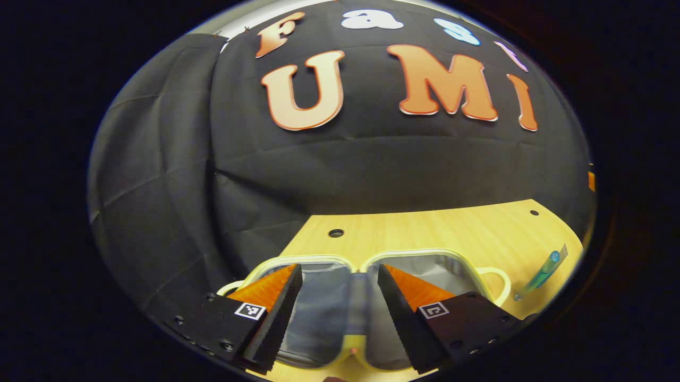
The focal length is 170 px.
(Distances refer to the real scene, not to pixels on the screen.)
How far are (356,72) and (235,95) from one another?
49.4cm

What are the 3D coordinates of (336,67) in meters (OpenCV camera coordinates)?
(-0.010, -0.460, 0.399)

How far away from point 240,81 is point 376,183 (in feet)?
2.434

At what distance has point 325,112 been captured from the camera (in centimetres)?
49.3

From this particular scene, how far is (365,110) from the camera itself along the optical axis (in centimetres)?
47.1

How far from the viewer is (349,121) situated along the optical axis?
499 millimetres

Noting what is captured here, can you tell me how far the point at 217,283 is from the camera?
539mm

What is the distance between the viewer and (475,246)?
0.361 meters

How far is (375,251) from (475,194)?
19.51 inches

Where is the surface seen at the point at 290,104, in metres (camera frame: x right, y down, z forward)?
(-0.169, -0.355, 0.496)

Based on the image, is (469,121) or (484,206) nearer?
(469,121)

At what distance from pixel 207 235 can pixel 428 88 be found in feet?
3.495

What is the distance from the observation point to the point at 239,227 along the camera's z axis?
2.364 feet

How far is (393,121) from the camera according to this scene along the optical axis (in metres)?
0.475

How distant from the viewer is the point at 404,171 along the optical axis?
1.840 feet

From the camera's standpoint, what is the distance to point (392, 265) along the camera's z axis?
0.341m

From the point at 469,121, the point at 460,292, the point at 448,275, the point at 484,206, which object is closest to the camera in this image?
the point at 460,292

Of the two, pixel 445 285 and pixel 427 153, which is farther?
pixel 427 153

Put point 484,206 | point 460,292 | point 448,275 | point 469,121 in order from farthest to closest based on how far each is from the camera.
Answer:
point 484,206
point 469,121
point 448,275
point 460,292

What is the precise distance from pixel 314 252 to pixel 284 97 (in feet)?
1.974

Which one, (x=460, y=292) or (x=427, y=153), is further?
(x=427, y=153)

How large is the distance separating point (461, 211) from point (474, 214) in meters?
0.060

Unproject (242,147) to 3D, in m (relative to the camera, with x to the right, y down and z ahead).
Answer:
(-0.404, -0.221, 0.606)
